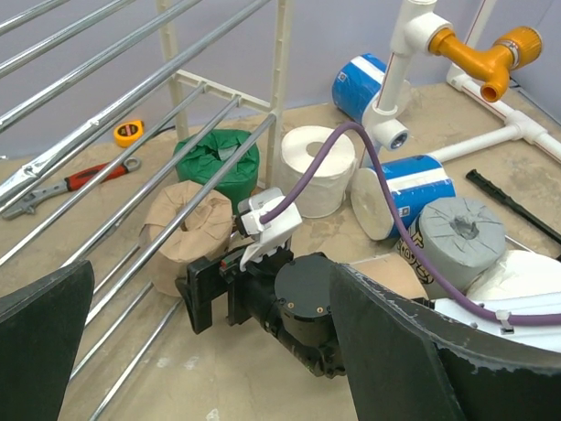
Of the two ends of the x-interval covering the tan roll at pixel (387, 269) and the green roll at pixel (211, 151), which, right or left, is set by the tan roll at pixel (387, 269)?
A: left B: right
B: right
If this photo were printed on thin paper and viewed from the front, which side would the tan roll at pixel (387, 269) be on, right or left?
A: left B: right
B: right
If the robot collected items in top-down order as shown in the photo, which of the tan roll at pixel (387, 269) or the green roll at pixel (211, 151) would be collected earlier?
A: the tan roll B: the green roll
B: the green roll
